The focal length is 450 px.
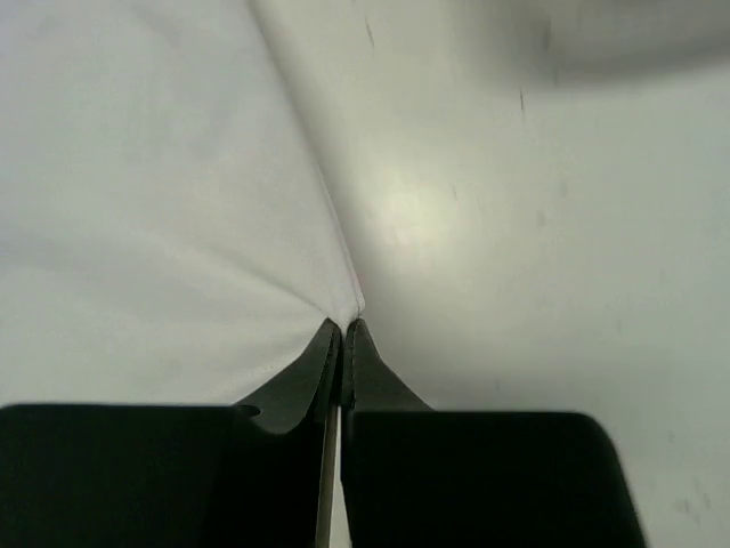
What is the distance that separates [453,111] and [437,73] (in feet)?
0.09

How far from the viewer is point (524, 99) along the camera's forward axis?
27.3 centimetres

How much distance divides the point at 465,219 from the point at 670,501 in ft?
0.64

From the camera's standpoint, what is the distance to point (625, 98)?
0.869ft

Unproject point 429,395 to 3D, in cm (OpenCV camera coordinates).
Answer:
(3.8, 6.8, 26.7)

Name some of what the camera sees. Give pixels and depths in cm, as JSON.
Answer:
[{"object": "cloth", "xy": [160, 204], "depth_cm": 25.9}]

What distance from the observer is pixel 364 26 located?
0.29 meters

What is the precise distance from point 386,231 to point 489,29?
14.3 cm

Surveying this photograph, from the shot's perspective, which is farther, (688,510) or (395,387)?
(688,510)

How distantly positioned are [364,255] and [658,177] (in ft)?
0.59

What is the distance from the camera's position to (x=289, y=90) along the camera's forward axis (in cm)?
28.4

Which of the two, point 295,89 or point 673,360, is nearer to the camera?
point 673,360

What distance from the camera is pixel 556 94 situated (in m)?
0.27

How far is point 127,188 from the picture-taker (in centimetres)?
26.5

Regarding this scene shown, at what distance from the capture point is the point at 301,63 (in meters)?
0.29

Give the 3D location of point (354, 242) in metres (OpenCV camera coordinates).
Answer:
(-0.007, -0.024, 0.279)

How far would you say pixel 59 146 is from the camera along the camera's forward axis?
0.28 meters
